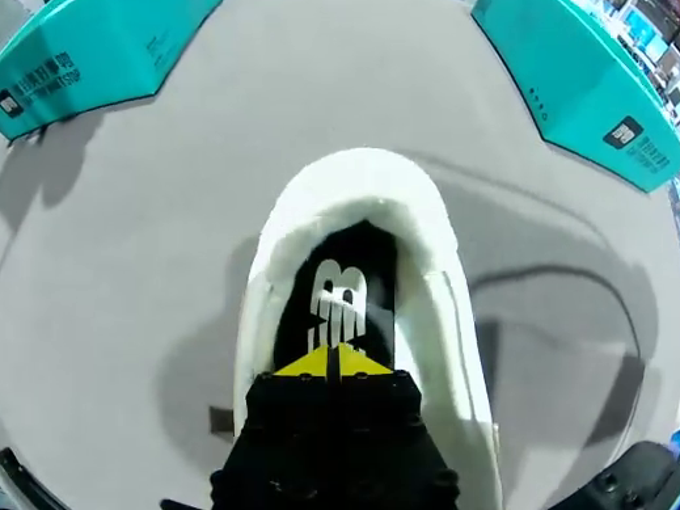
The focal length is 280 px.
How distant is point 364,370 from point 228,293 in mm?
109

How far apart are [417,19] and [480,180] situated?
10.65 inches

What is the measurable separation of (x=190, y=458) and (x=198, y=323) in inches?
3.80

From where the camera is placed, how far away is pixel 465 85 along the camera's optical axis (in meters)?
0.23

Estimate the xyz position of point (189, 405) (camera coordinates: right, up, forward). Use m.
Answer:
(-0.094, -0.096, 0.138)

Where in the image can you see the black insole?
(340,299)

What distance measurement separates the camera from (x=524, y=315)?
0.577 ft

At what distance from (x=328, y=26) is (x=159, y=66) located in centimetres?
19.2

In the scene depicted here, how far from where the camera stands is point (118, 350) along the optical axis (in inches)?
5.50

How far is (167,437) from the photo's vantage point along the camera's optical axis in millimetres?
129

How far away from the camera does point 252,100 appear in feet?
0.66

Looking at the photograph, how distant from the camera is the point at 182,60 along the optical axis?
0.21 metres

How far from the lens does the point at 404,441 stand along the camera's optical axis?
59 millimetres

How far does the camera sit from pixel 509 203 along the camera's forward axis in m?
0.20

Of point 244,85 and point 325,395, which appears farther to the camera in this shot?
point 244,85

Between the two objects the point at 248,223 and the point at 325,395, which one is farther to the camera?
the point at 248,223

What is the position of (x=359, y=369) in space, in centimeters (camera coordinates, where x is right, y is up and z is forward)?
(0.7, -3.7, 8.6)

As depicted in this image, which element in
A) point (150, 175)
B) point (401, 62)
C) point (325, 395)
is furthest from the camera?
point (401, 62)
